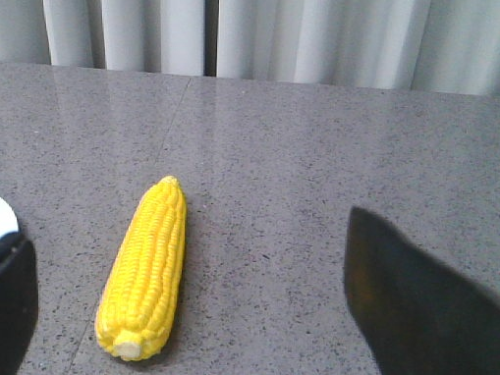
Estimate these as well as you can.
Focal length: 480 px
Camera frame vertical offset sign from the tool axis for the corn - down
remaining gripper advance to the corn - 0.152 metres
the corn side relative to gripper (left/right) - left
